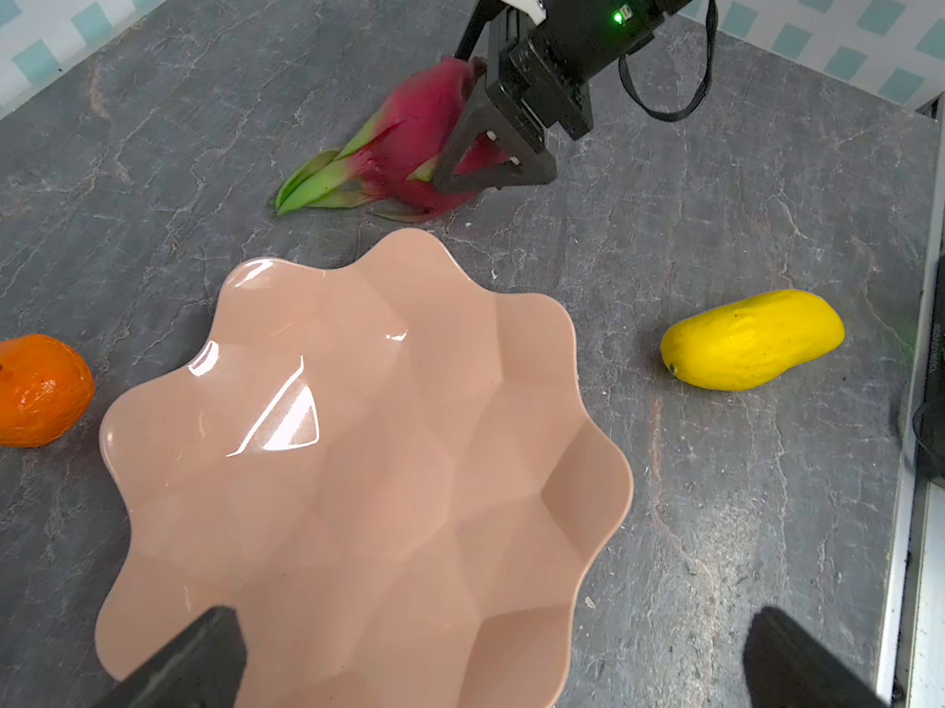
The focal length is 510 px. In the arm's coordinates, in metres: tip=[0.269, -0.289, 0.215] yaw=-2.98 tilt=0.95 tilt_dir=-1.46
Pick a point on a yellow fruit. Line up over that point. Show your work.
Yellow fruit: at (741, 343)
Spot straight below the gripper: (462, 641)
Error right in the picture ≈ 0.172 m
Error up in the picture ≈ 0.152 m
Picture right, in the arm's axes = (cos(yaw), sin(yaw)) = (cos(-2.98), sin(-2.98)) = (-0.987, -0.161)
Picture up, in the arm's axes = (-sin(yaw), cos(yaw)) = (0.161, -0.987)
Move = error right × picture right + error up × picture up = 0.172 × (-0.987, -0.161) + 0.152 × (0.161, -0.987) = (-0.145, -0.178) m
Target = tip + move = (0.269, -0.289) + (-0.145, -0.178) = (0.124, -0.467) m
Distance to move = √((-0.145)² + (-0.178)²) = 0.230 m
Lined up before the move (within 0.02 m)? 0.230 ≥ 0.02, so no
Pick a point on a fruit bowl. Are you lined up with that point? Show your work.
Fruit bowl: at (374, 481)
Spot straight below the gripper: (462, 641)
Error right in the picture ≈ -0.052 m
Error up in the picture ≈ 0.079 m
Picture right, in the arm's axes = (cos(yaw), sin(yaw)) = (cos(-2.98), sin(-2.98)) = (-0.987, -0.161)
Picture up, in the arm's axes = (-sin(yaw), cos(yaw)) = (0.161, -0.987)
Move = error right × picture right + error up × picture up = -0.052 × (-0.987, -0.161) + 0.079 × (0.161, -0.987) = (0.064, -0.070) m
Target = tip + move = (0.269, -0.289) + (0.064, -0.070) = (0.333, -0.359) m
Distance to move = √(0.064² + (-0.070)²) = 0.095 m
Lined up (within 0.02 m)? 0.095 ≥ 0.02, so no
